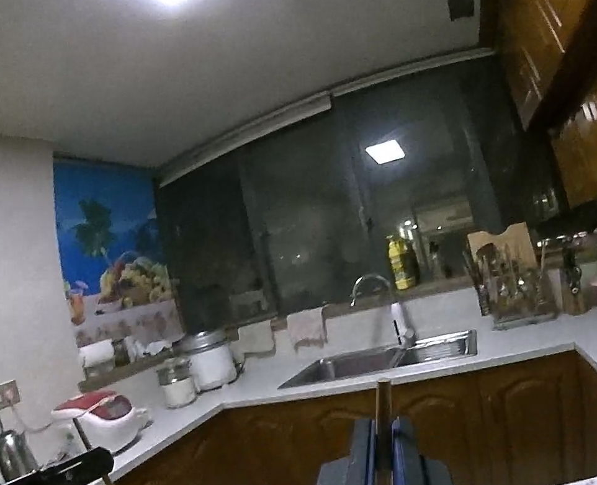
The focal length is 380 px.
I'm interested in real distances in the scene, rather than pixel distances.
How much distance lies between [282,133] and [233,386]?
4.831 ft

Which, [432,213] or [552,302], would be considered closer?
[552,302]

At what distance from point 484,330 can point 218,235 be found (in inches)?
66.77

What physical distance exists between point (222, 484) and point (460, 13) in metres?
2.368

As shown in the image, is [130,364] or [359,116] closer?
[130,364]

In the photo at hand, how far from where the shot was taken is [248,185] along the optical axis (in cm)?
238.4

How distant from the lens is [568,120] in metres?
1.231

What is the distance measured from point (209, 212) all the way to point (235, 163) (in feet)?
1.170

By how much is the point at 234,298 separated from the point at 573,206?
197.4 centimetres

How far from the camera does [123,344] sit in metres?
1.826

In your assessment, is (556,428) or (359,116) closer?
(556,428)

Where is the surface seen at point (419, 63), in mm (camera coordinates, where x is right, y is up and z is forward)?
(608, 1040, 1917)

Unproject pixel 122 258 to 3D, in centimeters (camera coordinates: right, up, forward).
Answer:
(-107.5, -4.2, 216.1)

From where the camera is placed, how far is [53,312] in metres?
1.499

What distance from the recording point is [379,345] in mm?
1786

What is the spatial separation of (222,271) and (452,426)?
170.5cm

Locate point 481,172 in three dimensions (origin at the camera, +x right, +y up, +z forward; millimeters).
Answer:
(909, 398, 1790)

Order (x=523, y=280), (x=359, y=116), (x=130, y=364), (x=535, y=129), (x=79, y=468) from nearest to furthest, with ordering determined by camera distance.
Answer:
1. (x=79, y=468)
2. (x=523, y=280)
3. (x=535, y=129)
4. (x=130, y=364)
5. (x=359, y=116)

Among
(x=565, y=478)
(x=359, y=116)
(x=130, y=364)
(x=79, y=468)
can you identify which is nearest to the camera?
(x=79, y=468)

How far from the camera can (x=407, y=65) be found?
6.387ft

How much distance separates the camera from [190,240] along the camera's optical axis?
100.05 inches

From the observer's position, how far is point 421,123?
6.405ft

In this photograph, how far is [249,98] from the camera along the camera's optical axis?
2087mm
